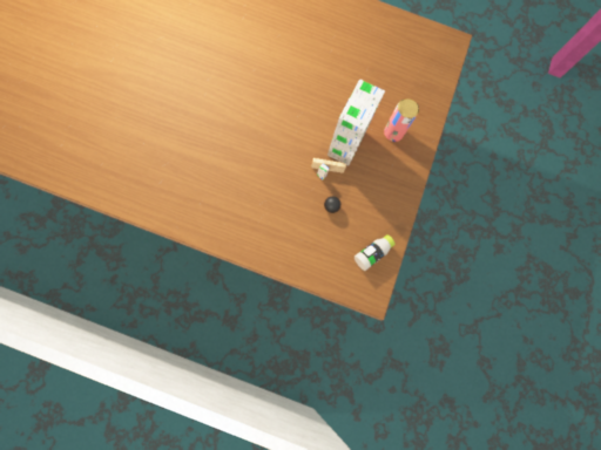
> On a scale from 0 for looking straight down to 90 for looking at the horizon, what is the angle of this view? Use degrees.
16
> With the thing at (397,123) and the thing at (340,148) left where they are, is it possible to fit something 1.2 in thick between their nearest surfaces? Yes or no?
yes
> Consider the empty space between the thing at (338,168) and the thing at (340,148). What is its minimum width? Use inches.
0.6
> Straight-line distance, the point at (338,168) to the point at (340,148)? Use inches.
2.2
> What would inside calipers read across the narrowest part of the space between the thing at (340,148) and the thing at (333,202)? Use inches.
4.0
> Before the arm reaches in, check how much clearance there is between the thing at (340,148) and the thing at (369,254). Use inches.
8.2
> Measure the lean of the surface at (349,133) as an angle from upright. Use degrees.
0
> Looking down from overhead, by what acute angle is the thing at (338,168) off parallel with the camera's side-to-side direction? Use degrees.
8
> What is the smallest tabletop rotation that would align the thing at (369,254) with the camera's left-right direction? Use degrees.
37
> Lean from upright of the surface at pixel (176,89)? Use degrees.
90
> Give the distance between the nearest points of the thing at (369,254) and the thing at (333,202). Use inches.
4.4
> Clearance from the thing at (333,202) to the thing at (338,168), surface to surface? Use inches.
3.0
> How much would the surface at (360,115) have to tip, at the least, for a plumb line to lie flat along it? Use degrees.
90
